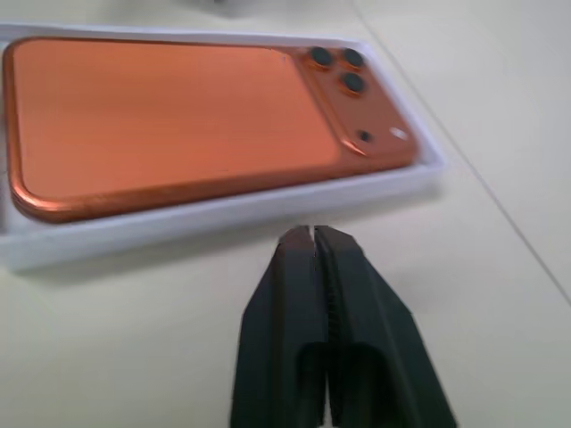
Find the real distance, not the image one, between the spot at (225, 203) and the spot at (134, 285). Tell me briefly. Approximately 4.0cm.
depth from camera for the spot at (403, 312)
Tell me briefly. It's roughly 6.5cm from the lens.
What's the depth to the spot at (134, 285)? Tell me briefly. It's about 11.3cm away.
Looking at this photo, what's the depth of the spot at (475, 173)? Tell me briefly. It's roughly 20.3cm from the lens.
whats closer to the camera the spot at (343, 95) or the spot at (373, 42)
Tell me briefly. It's the spot at (343, 95).
